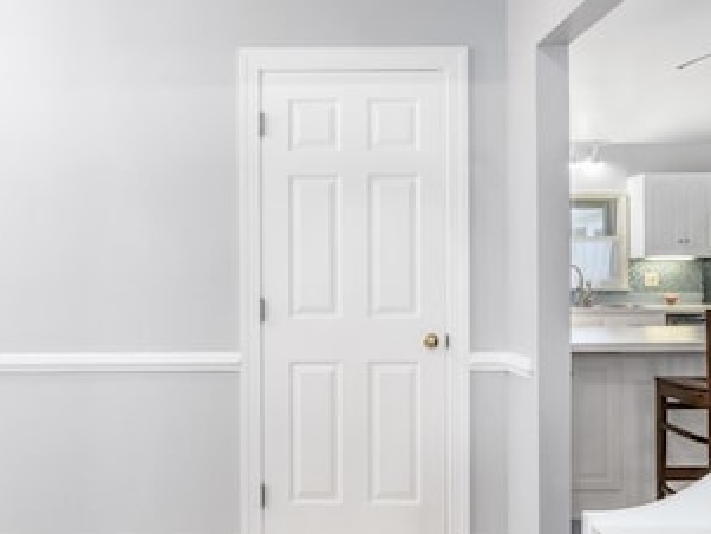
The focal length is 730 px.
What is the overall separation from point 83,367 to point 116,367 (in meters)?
0.14

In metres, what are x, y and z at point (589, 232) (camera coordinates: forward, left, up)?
(7.31, -2.18, 0.31)

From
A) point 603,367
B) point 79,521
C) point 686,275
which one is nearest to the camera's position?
point 79,521

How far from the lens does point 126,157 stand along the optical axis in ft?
9.79

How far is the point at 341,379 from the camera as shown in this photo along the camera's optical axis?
10.2 feet

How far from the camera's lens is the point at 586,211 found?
7327 millimetres

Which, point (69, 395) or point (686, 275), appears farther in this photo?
point (686, 275)

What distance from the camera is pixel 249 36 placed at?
3.08 metres

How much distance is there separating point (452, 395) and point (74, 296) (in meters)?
1.65

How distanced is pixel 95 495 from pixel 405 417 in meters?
1.35

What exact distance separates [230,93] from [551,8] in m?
1.27

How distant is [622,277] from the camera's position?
23.9 ft

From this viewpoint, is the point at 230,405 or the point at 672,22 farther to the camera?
the point at 672,22

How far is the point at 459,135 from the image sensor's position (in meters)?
3.16

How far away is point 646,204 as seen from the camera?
6994 mm

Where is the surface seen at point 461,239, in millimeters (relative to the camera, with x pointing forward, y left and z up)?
(3146, -428, 109)

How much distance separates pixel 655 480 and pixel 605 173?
4319mm

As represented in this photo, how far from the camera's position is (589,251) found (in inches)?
286

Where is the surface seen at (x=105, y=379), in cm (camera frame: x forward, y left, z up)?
(296, 106, -48)

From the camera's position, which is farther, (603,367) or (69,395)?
(603,367)

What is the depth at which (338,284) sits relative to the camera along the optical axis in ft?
10.2

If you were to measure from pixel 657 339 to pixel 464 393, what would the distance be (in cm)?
118

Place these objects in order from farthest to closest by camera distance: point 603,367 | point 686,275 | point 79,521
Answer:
point 686,275 → point 603,367 → point 79,521
